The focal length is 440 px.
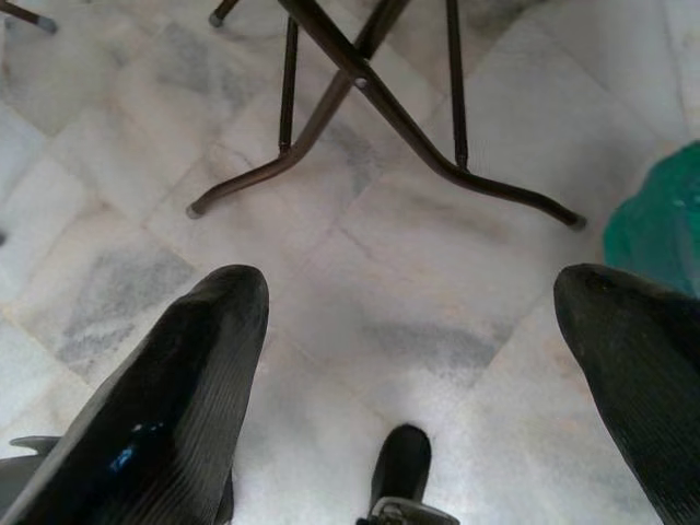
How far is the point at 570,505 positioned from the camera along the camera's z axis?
59.1 cm

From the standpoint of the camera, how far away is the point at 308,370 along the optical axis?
2.198 ft

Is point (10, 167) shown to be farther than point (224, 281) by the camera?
Yes

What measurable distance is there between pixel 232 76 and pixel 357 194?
350 mm

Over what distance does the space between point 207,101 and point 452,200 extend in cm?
49.2

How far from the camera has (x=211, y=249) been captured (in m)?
0.738

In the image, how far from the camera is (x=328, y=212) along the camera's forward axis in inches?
28.68

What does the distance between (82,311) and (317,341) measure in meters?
0.404

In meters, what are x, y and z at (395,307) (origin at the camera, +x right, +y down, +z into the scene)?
(0.072, 0.078, 0.680)

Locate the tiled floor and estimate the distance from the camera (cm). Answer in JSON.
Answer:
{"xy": [361, 273], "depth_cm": 69.8}

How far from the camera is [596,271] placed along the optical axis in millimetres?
87

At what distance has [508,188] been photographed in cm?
60.0

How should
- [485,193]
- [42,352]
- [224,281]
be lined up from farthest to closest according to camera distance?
[42,352], [485,193], [224,281]

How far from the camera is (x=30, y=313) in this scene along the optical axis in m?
0.744

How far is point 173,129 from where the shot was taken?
2.690 feet

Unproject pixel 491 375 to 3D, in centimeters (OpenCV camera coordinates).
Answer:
(21.0, 17.3, 64.3)

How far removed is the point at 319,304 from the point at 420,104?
385 mm

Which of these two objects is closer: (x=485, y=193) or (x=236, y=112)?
(x=485, y=193)
